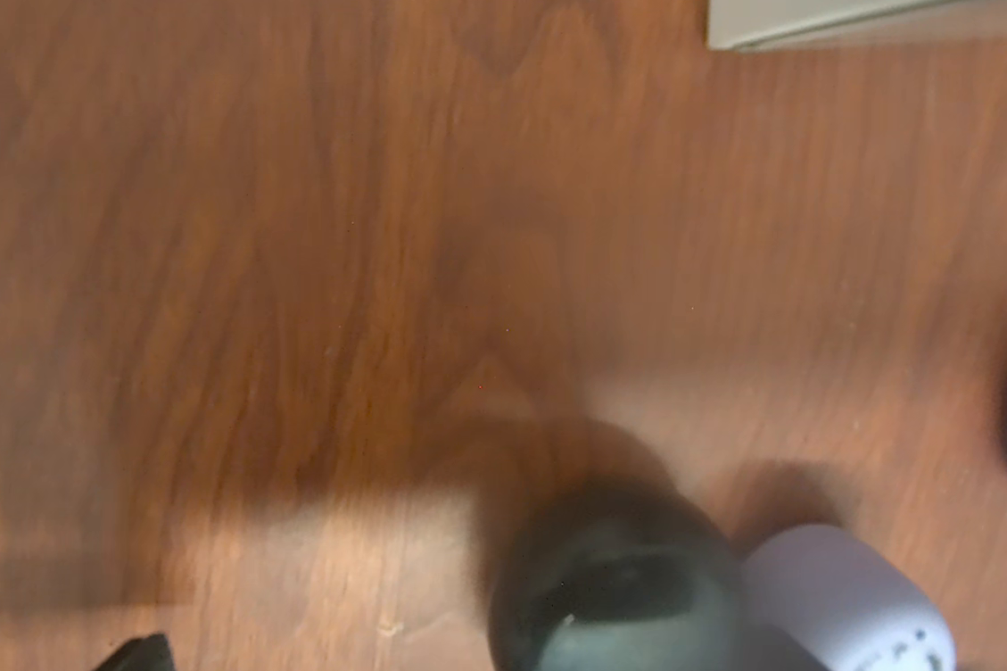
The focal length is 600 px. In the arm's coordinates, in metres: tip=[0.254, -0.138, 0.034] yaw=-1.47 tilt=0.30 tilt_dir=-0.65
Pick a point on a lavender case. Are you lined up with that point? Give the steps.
Lavender case: at (857, 625)
Where the gripper would land: (439, 554)
Gap right in the picture ≈ 0.072 m
Gap up in the picture ≈ -0.007 m
Picture right, in the arm's axes = (cos(yaw), sin(yaw)) = (cos(-1.47), sin(-1.47)) = (0.101, -0.995)
Picture up, in the arm's axes = (-sin(yaw), cos(yaw)) = (0.995, 0.101)
Move = gap right * picture right + gap up * picture up = 0.072 * (0.101, -0.995) + (-0.007) * (0.995, 0.101) = (0.000, -0.072) m
New position = tip + move = (0.254, -0.138) + (0.000, -0.072) = (0.254, -0.210) m
Distance to move = sqrt(0.000^2 + (-0.072)^2) = 0.072 m
Lined up (within 0.02 m)? 0.072 >= 0.02, so no
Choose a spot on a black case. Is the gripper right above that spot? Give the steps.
Black case: at (615, 625)
Where the gripper would land: (439, 554)
Gap right in the picture ≈ 0.025 m
Gap up in the picture ≈ 0.000 m
Picture right, in the arm's axes = (cos(yaw), sin(yaw)) = (cos(-1.47), sin(-1.47)) = (0.101, -0.995)
Picture up, in the arm's axes = (-sin(yaw), cos(yaw)) = (0.995, 0.101)
Move = gap right * picture right + gap up * picture up = 0.025 * (0.101, -0.995) + 0.000 * (0.995, 0.101) = (0.003, -0.025) m
New position = tip + move = (0.254, -0.138) + (0.003, -0.025) = (0.257, -0.163) m
Distance to move = sqrt(0.003^2 + (-0.025)^2) = 0.025 m
Lined up (within 0.02 m)? 0.025 >= 0.02, so no
